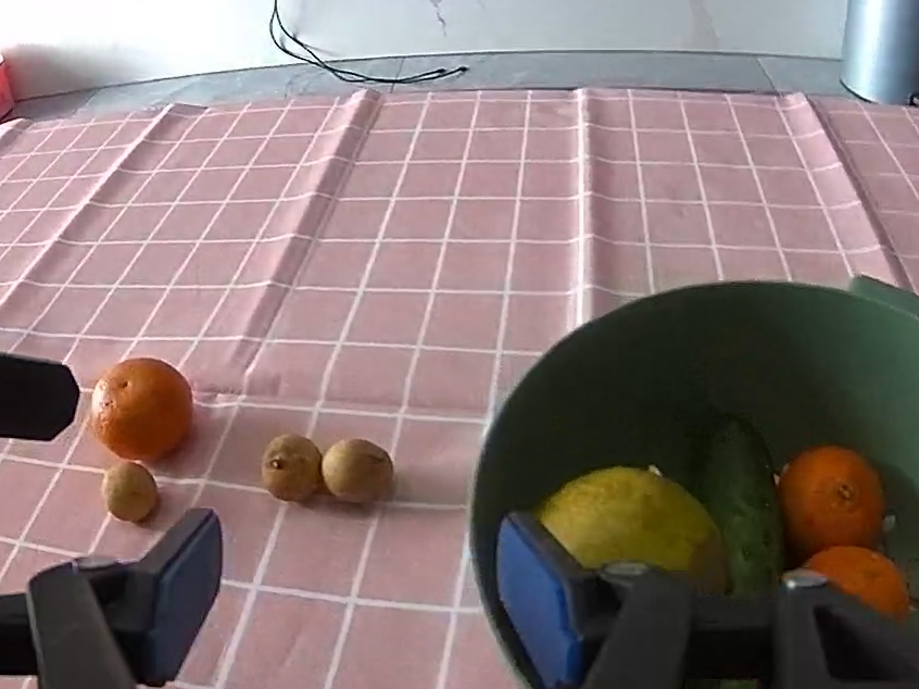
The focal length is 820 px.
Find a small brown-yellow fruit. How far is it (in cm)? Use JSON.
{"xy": [353, 467], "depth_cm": 30.9}
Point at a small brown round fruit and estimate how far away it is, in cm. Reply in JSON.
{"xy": [130, 492], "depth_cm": 32.1}
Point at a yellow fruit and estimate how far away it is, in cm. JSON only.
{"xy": [606, 516], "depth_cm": 20.2}
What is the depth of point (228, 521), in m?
0.32
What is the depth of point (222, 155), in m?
0.58
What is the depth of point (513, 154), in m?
0.52
